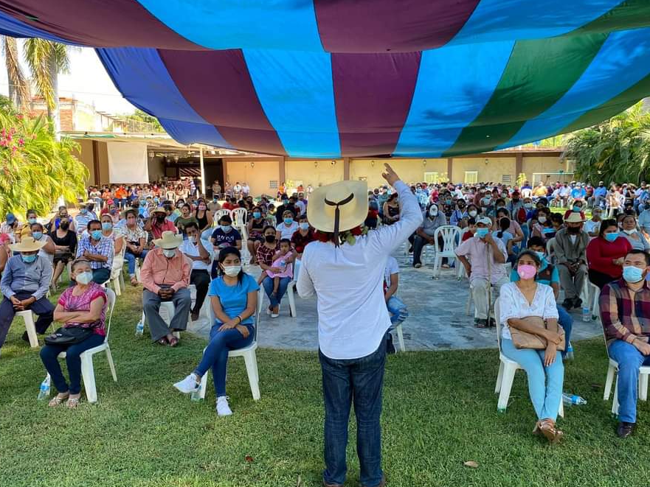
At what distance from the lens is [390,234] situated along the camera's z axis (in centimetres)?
269

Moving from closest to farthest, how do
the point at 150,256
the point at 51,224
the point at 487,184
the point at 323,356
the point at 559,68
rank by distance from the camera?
the point at 323,356
the point at 559,68
the point at 150,256
the point at 51,224
the point at 487,184

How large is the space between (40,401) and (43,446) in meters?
0.82

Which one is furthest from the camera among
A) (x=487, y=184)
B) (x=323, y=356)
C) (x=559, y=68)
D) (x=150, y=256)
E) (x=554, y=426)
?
(x=487, y=184)

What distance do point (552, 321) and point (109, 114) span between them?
121 ft

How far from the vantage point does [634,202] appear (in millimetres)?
17600

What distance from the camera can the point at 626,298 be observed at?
3978 millimetres

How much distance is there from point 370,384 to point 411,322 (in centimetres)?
367

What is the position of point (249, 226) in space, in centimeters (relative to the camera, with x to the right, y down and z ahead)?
(-148, -33, 1031)

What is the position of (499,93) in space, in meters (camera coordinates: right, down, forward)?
(1.62, -1.39, 4.91)

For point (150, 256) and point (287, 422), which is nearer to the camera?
point (287, 422)

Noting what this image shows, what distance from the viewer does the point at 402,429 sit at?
369 cm

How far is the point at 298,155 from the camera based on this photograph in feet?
30.2

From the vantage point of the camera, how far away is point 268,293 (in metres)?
6.90

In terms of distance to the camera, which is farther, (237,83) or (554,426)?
(237,83)

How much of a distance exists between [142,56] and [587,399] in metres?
4.61

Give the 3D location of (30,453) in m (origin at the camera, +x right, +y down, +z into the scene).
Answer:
(-1.97, 1.41, 3.50)

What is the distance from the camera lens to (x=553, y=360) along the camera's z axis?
3768 mm

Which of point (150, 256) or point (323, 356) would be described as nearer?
point (323, 356)

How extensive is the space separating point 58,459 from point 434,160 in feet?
107

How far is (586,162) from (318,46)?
27903mm

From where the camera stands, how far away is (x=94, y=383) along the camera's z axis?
171 inches

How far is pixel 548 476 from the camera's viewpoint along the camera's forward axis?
3.11m
